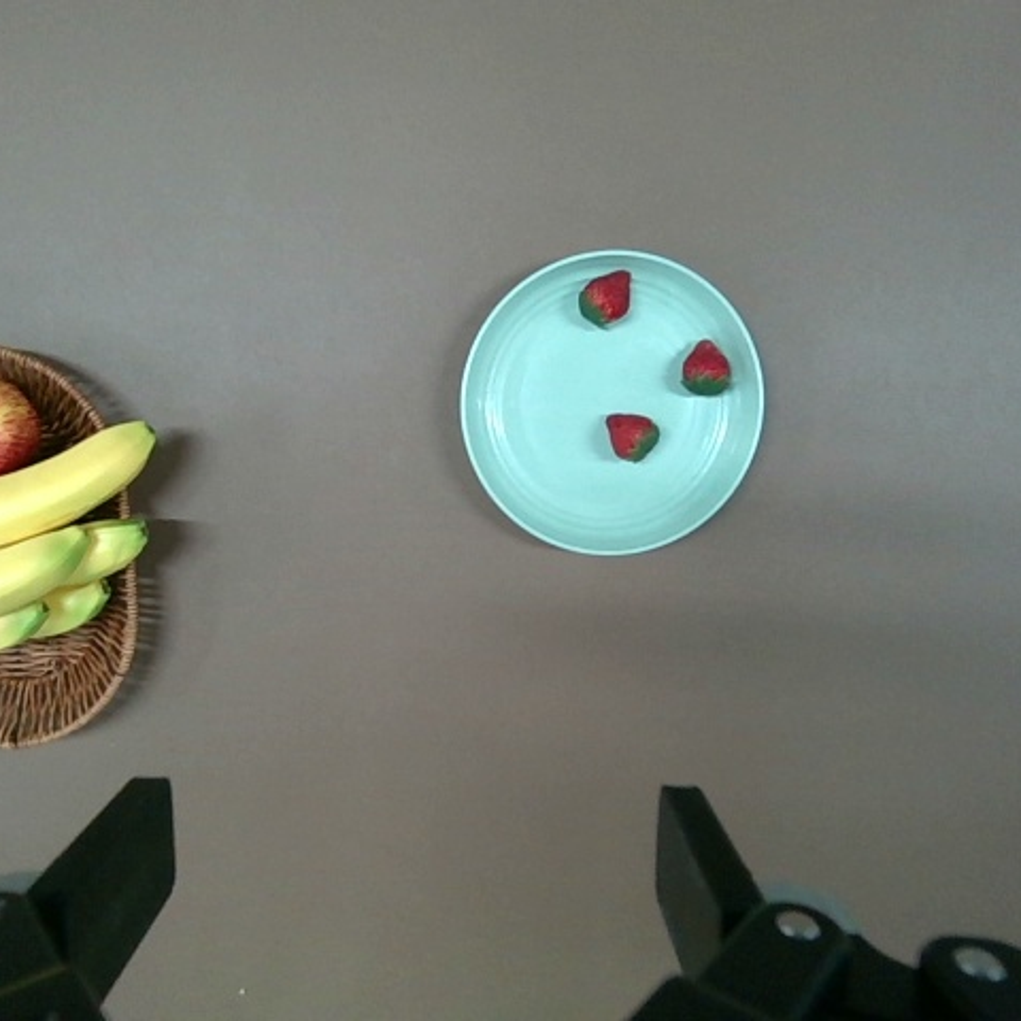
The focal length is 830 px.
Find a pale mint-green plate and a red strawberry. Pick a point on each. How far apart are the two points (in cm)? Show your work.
Pale mint-green plate: pixel (543, 377), depth ≈ 55.9 cm
Red strawberry: pixel (605, 298), depth ≈ 52.6 cm
Gap across the image ≈ 5.8 cm
Depth gap = 55.9 - 52.6 = 3.3 cm
Straight-line distance = √(gap across the image² + depth gap²) = √(5.8² + 3.3²) = 6.7 cm
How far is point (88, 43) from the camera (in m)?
0.535
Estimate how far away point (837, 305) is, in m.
0.554
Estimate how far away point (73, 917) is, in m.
0.114
